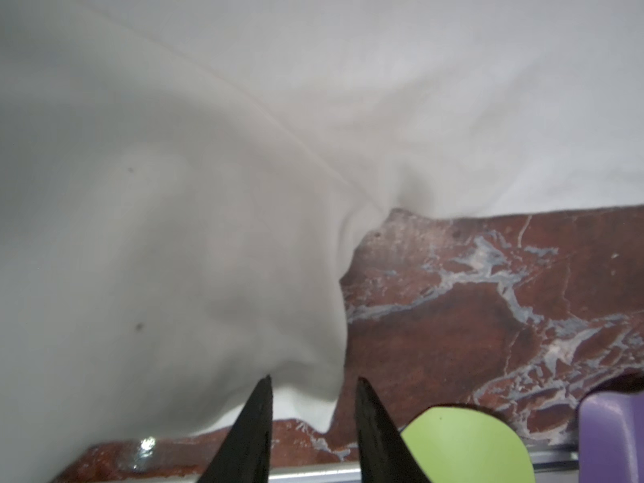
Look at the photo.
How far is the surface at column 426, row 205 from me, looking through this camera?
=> 8.3 centimeters
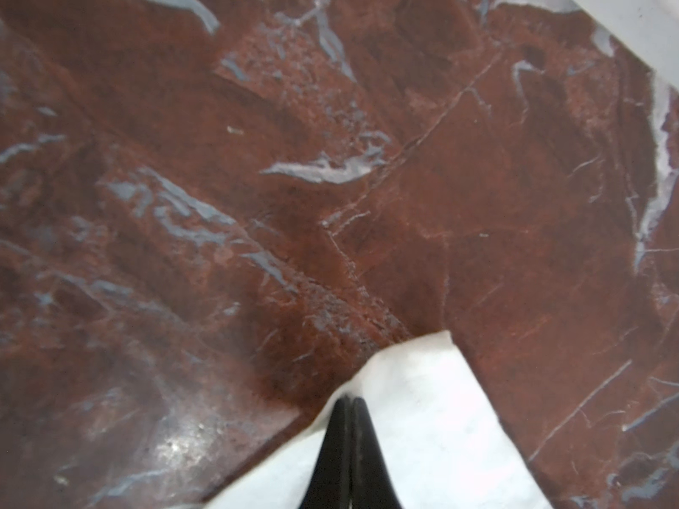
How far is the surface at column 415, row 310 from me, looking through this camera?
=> 9.7 centimeters
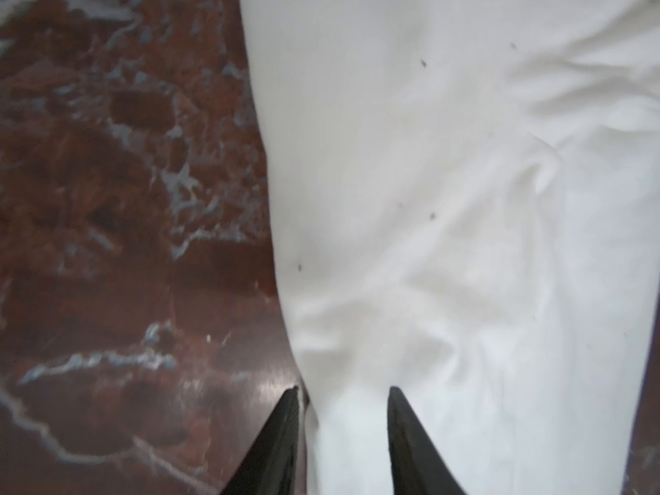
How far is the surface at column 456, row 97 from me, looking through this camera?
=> 11.2 centimeters
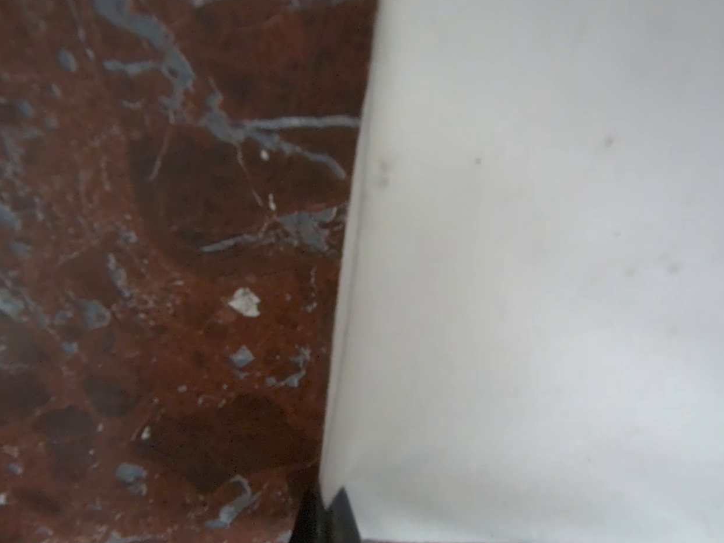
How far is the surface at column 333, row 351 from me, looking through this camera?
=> 8.5 centimeters
